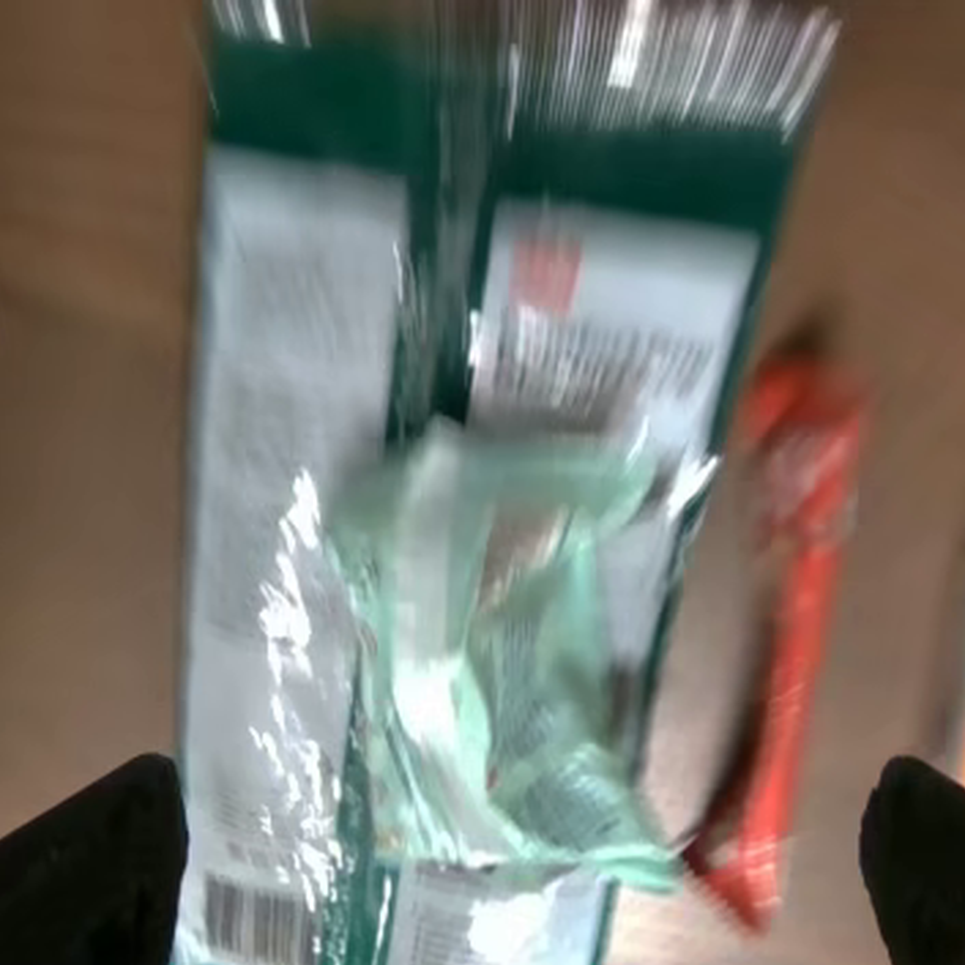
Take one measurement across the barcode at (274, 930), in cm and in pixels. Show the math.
Real span ≈ 3.4 cm
Edges: (206, 915), (313, 939)
Span in pixels = √((313 − 206)² + (939 − 915)²) = 110 px
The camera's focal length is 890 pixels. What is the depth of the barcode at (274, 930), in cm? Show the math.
Depth = focal length × real span / span in pixels = 890 × 3.4 / 110 = 27.5 cm
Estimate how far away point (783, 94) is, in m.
0.208
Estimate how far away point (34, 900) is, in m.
0.071
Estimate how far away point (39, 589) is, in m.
0.257
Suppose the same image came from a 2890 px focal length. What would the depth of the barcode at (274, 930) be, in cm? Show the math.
Depth = focal length × real span / span in pixels = 2890 × 3.4 / 110 = 89.3 cm
